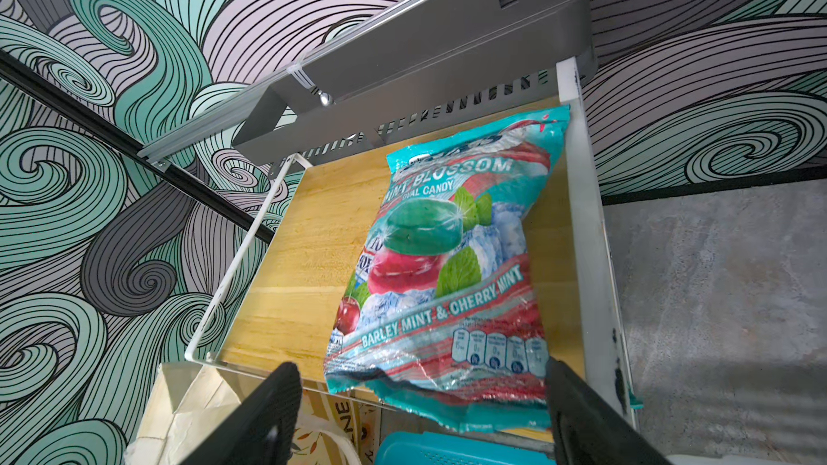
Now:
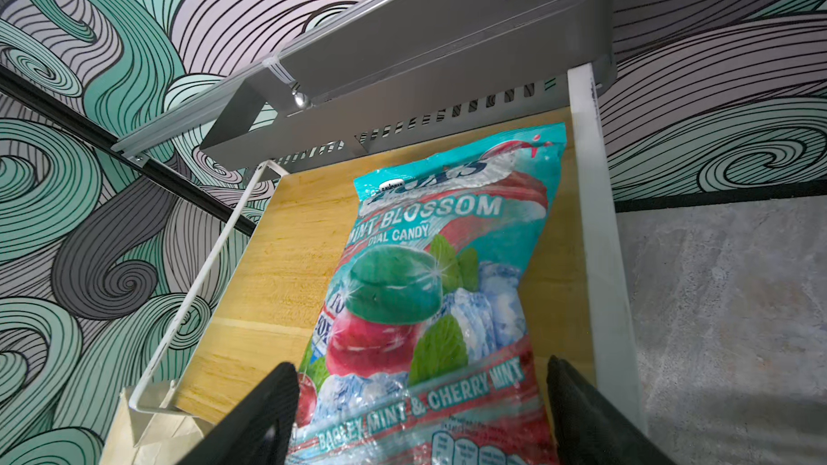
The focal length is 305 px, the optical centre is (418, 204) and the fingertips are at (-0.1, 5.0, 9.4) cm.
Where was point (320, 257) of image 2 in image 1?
[348, 229]
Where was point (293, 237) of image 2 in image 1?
[321, 217]
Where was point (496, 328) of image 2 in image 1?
[503, 247]
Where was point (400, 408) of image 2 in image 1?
[427, 314]
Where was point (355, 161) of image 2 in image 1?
[374, 151]
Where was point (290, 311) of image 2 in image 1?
[323, 275]
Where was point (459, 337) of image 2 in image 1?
[475, 261]
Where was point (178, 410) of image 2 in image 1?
[225, 363]
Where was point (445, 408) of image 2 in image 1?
[462, 312]
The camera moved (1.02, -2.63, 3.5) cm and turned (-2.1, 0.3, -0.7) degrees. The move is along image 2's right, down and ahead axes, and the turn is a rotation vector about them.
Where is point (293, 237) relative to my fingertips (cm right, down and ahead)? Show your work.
In image 1: (321, 217)
Lens distortion: small
Corrected for the turn = (321, 217) rotated by (2.1, -0.3, 0.7) degrees = (319, 205)
Disparity in y = 205 - 237 = -32 px
Pixels from centre = 205 - 204 = 1 px
Depth = (focal length * move down - pixels from centre * move ahead) / disparity = (305 * (-2.63) - 1 * 3.5) / (-32) = (-802.15 - 3.5) / (-32) = -805.65 / (-32) = 25.2 cm
Right of the camera = (x - centre x) * depth / focal length = (293 - 418) * 25.2 / 305 = -10.3 cm
Down from the camera = (y - centre y) * depth / focal length = (237 - 204) * 25.2 / 305 = 2.7 cm
From the fingertips = (right, down, depth) - fingertips = (-10.3, 2.7, 25.2) - (-0.1, 5.0, 9.4) = (-10.2, -2.3, 15.8) cm
Between the fingers? no
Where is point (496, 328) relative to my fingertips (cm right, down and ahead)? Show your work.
In image 1: (503, 247)
Lens distortion: small
Corrected for the turn = (503, 247) rotated by (2.1, -0.3, 0.7) degrees = (500, 237)
Disparity in y = 237 - 328 = -91 px
Pixels from centre = 237 - 204 = 33 px
Depth = (focal length * move down - pixels from centre * move ahead) / disparity = (305 * (-2.63) - 33 * 3.5) / (-91) = (-802.15 - 115.5) / (-91) = -917.65 / (-91) = 10.1 cm
Right of the camera: about 2.6 cm
Down from the camera: about 3.9 cm
From the fingertips = (right, down, depth) - fingertips = (2.6, 3.9, 10.1) - (-0.1, 5.0, 9.4) = (2.7, -1.1, 0.7) cm
Between the fingers? maybe
